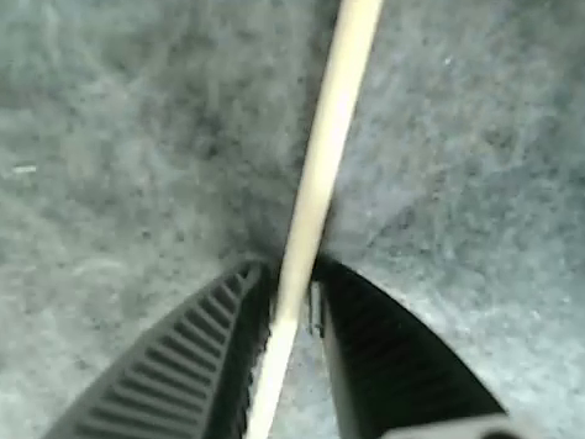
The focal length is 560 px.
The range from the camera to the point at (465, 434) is 74mm.
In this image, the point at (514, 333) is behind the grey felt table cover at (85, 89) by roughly 60mm.
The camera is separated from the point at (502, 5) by 84mm.
